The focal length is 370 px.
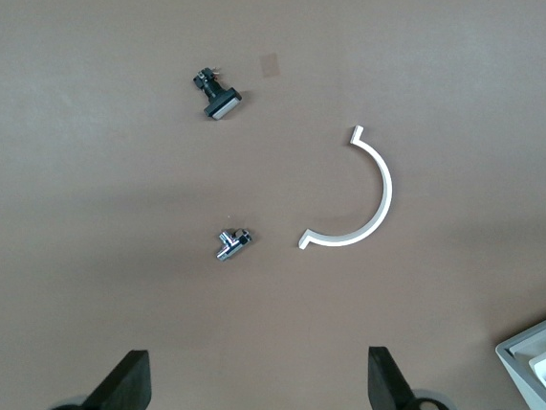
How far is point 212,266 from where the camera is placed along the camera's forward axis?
1.909ft

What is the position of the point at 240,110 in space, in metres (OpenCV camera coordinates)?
(-0.046, -0.133, 0.530)

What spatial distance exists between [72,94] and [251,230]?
0.32m

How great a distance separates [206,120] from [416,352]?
1.625 feet

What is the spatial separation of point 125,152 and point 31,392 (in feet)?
1.53

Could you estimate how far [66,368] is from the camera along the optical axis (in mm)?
636

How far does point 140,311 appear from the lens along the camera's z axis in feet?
1.99

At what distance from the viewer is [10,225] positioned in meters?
0.59

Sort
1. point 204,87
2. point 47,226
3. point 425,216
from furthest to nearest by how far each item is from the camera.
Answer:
point 47,226 → point 425,216 → point 204,87

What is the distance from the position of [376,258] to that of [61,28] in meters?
0.56

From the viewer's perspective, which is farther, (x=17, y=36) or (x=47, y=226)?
(x=47, y=226)

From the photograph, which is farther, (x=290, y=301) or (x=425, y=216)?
(x=290, y=301)

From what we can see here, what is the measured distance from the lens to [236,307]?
59.4 cm

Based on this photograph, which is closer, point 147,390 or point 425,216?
point 147,390

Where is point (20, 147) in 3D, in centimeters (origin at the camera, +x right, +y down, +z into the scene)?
(-37.4, -8.5, 55.9)

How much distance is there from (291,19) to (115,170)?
1.082 feet

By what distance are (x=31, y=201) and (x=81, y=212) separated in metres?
0.08

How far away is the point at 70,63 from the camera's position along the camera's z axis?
530mm

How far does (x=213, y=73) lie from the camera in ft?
1.71

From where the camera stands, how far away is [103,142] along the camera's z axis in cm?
55.0

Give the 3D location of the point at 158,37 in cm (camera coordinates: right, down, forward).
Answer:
(-15.7, -22.8, 51.6)

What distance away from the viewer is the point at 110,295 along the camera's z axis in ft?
1.98

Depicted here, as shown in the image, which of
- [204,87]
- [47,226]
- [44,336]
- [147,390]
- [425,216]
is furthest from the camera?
[44,336]
